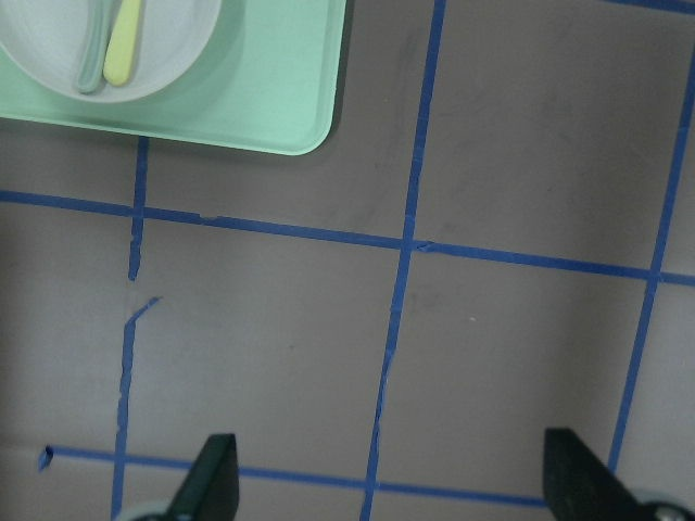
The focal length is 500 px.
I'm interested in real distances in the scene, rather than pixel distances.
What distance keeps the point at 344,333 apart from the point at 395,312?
0.170ft

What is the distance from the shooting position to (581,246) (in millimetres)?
469

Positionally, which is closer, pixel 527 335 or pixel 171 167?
pixel 171 167

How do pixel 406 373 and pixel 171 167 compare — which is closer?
pixel 171 167

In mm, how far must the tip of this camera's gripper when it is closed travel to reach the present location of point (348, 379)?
323

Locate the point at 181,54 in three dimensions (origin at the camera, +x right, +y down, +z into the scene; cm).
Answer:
(-14.3, -17.8, 43.1)

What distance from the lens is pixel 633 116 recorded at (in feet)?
1.49

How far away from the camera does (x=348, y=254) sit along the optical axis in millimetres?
463

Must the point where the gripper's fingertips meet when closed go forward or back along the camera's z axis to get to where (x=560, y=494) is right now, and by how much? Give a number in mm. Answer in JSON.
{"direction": "back", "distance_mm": 27}

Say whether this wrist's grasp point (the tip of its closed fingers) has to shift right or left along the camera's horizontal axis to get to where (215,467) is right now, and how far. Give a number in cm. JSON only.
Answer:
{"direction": "left", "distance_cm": 4.5}

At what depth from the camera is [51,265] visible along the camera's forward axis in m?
0.46

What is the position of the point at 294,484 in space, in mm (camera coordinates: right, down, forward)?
(-53, 217, 492)

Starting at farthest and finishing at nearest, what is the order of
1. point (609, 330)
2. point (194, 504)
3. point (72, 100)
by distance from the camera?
point (609, 330) > point (72, 100) > point (194, 504)

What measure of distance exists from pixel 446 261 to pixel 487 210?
0.06m

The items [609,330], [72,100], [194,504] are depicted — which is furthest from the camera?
[609,330]

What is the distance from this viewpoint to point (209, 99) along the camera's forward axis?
17.30 inches

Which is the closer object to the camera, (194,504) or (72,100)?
(194,504)

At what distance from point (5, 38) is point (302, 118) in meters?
0.26

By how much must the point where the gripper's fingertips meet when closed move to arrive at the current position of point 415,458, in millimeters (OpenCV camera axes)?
(53, 134, 331)

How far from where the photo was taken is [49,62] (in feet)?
1.41

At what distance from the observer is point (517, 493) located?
0.50m

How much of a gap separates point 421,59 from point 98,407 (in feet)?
1.43

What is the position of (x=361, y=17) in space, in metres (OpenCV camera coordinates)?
(0.011, -0.212, 0.436)

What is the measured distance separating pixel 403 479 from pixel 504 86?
382 mm

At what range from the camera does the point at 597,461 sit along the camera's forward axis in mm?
125

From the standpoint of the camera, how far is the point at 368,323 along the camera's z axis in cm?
47.2

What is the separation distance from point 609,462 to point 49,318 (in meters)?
0.56
